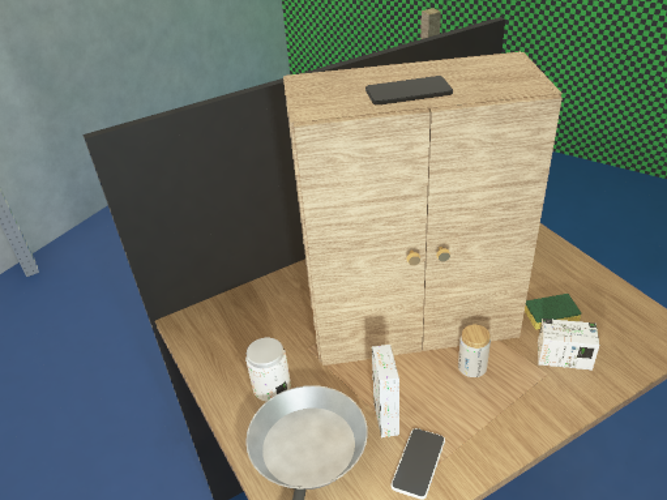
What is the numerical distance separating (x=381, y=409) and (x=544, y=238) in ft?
2.631

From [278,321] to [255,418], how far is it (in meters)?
0.321

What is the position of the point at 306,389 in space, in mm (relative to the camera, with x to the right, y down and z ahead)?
(-58, 296, 1340)

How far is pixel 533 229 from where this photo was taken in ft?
4.150

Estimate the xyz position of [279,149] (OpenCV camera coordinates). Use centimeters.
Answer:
(-12.6, -23.8, 151.8)

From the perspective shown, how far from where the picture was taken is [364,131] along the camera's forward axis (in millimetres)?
1085

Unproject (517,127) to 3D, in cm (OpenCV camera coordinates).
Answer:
(32.6, -21.7, 111.6)

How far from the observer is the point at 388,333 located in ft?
4.591

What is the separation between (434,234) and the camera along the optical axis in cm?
124.2

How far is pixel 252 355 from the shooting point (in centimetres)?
131.6

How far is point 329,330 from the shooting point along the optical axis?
137.1cm

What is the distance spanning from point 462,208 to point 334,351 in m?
0.442

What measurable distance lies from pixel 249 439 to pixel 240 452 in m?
0.046

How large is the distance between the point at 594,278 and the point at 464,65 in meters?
0.714

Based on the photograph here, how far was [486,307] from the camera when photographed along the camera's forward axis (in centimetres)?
138.7

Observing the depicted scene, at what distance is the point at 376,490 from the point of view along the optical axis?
1189mm

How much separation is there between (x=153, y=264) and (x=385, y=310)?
56.3 centimetres

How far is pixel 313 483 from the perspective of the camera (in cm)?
120.6

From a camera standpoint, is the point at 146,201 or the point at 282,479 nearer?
the point at 282,479
